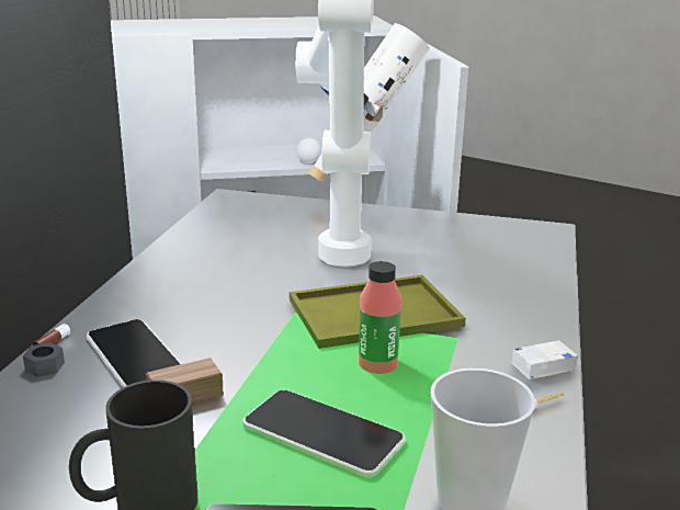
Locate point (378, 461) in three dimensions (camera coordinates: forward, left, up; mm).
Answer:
(782, -37, -198)

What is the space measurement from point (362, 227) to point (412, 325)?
363 millimetres

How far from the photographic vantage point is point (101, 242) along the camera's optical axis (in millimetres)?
1514

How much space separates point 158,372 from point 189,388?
4.0 cm

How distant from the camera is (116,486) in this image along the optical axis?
70.2 centimetres

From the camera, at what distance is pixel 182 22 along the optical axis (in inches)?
70.10

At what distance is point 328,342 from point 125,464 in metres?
0.360

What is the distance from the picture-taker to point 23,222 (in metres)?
1.267

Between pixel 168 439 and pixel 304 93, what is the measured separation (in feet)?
4.551

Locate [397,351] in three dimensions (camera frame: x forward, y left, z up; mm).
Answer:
(944, -67, -112)

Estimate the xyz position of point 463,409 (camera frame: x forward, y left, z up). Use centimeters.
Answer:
(75.0, -11.3, -14.2)

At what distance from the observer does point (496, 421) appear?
74.7cm

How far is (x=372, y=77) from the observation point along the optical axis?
4.643 ft

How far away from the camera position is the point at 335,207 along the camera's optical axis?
1.193m

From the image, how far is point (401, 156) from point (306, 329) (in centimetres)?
78.6

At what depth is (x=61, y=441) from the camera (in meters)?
0.813

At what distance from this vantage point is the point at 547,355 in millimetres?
946

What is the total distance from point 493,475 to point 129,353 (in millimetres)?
465
